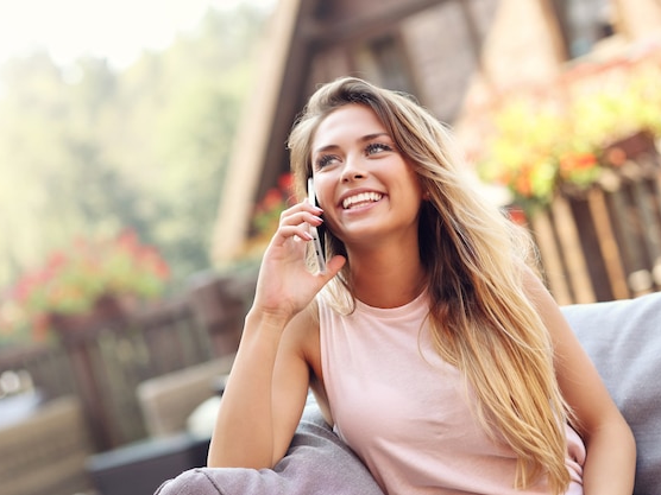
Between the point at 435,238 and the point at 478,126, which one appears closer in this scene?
the point at 435,238

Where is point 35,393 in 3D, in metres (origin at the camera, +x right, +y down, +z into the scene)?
(-2.61, 1.29, 7.87)

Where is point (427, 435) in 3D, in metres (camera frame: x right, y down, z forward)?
(0.19, 0.37, 1.75)

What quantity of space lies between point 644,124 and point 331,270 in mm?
3148

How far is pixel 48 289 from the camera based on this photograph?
6.72m

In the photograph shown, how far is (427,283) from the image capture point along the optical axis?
198cm

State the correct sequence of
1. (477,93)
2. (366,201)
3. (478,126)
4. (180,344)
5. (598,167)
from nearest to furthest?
(366,201) → (598,167) → (478,126) → (180,344) → (477,93)

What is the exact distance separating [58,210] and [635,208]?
3066cm

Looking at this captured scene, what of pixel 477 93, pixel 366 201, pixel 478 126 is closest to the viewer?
pixel 366 201

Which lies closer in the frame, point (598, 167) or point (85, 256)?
point (598, 167)

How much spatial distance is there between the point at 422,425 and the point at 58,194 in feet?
108

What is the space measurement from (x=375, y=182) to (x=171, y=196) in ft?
98.5

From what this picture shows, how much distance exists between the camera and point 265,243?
8.17 metres

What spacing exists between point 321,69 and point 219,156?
20548 mm

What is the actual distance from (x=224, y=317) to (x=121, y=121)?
31073mm

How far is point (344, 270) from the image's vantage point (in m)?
2.04

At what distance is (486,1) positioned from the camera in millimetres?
8950

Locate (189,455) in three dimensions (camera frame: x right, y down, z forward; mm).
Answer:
(-468, 691, 2963)

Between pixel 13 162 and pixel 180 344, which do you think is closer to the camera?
pixel 180 344

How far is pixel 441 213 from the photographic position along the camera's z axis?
1957 mm

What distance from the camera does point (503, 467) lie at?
178 cm

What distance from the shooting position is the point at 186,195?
100 feet

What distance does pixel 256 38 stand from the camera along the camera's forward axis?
1383 inches
